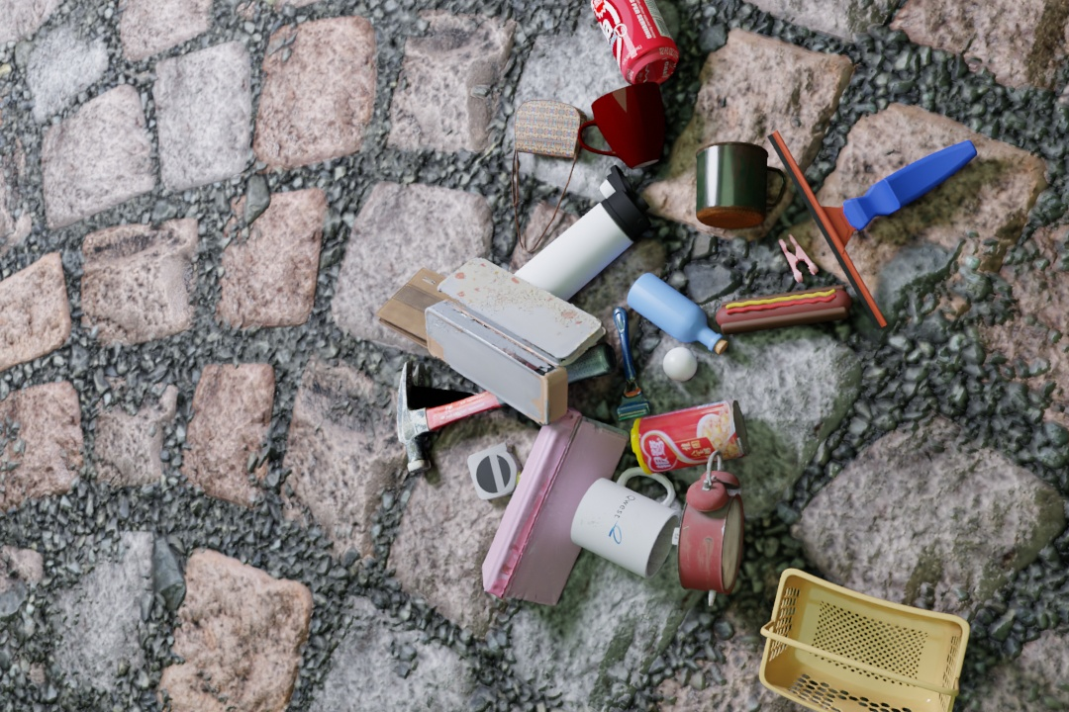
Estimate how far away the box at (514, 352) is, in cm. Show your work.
Edge pixels: (424, 309), (567, 387)
Real span ≈ 19.2 cm
Span in pixels = √((567 − 424)² + (387 − 309)²) = 163 px
Focal length ≈ 910 px
Depth = focal length × real span ÷ span in pixels = 910 × 19.2 ÷ 163 = 107.2 cm
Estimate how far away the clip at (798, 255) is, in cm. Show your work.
Edge pixels: (779, 239), (802, 280)
Real span ≈ 5.6 cm
Span in pixels = √((802 − 779)² + (280 − 239)²) = 47 px
Depth = focal length × real span ÷ span in pixels = 910 × 5.6 ÷ 47 = 108.4 cm
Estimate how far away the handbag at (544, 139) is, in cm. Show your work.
Edge pixels: (544, 99), (531, 253)
Real span ≈ 20.1 cm
Span in pixels = √((544 − 531)² + (253 − 99)²) = 155 px
Depth = focal length × real span ÷ span in pixels = 910 × 20.1 ÷ 155 = 118.0 cm
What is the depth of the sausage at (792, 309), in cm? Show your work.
Edge pixels: (715, 319), (851, 300)
Real span ≈ 15.8 cm
Span in pixels = √((851 − 715)² + (319 − 300)²) = 137 px
Depth = focal length × real span ÷ span in pixels = 910 × 15.8 ÷ 137 = 104.9 cm
